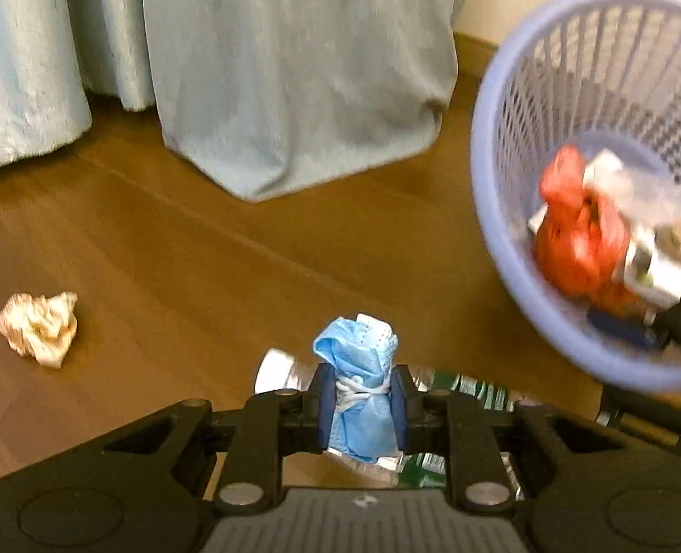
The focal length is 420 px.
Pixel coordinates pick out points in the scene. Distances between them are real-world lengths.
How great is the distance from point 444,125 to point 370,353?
0.498 metres

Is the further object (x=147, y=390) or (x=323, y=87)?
(x=323, y=87)

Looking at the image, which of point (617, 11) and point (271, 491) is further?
point (617, 11)

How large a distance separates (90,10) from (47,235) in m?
0.298

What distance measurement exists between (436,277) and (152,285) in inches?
9.96

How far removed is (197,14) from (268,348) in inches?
12.25

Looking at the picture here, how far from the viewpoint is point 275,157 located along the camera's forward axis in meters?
0.404

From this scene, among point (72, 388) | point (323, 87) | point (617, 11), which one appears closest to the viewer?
point (617, 11)

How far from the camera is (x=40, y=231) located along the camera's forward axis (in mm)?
385

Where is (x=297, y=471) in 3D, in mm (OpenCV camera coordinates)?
(-30, 129, 257)

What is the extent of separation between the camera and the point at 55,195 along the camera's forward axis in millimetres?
425

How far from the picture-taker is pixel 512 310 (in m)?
0.346

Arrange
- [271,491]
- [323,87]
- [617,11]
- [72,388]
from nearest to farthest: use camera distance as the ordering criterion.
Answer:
1. [271,491]
2. [617,11]
3. [72,388]
4. [323,87]

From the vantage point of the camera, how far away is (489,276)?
0.371 m

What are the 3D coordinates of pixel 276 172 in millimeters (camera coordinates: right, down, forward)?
(-66, -105, 412)

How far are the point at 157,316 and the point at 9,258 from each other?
0.225 metres

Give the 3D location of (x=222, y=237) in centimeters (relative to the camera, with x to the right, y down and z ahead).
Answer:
(-11.2, -3.7, 38.7)

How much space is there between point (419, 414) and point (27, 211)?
0.520 meters

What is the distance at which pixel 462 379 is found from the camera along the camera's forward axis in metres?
0.293

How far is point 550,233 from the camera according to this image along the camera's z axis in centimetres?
23.2

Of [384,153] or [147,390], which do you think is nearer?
[147,390]

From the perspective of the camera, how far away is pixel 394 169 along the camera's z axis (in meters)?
0.469

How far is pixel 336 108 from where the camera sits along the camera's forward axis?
0.410m
